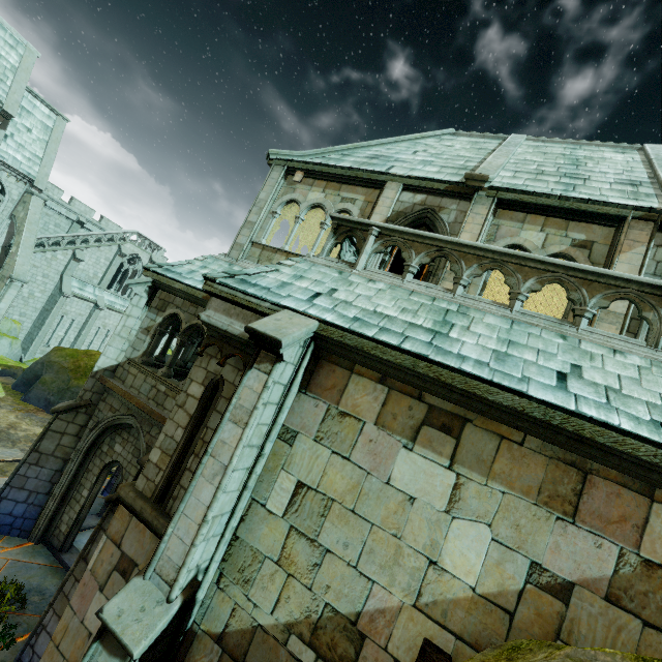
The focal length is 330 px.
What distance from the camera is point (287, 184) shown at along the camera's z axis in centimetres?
1152

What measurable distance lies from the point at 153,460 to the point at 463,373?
5.74 meters

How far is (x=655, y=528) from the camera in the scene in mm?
3740

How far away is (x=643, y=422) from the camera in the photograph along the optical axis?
3.89 meters

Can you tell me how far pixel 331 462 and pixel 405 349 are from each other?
6.88 feet

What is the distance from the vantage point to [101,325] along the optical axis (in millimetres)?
32469

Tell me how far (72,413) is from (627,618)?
12.5m

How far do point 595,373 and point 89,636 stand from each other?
29.7ft

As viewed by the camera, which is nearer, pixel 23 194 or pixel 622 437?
pixel 622 437

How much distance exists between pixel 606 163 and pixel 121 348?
53.2 ft

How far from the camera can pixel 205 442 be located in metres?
5.98

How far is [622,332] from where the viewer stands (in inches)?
274

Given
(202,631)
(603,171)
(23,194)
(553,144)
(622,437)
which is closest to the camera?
(622,437)

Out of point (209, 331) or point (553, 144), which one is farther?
point (553, 144)

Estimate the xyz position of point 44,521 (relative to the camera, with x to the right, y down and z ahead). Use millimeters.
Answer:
(-8215, 5482, 9508)

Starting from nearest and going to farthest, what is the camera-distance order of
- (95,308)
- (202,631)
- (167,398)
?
(202,631), (167,398), (95,308)

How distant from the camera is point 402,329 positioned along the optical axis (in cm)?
529

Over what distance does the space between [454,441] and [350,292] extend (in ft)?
10.2

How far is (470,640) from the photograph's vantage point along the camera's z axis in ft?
13.1

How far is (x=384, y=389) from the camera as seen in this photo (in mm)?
5168

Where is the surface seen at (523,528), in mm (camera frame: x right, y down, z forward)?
(2402, 2453, 4121)

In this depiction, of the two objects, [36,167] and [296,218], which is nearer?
[296,218]

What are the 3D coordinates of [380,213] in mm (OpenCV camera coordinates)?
(1445, -3453, 9734)
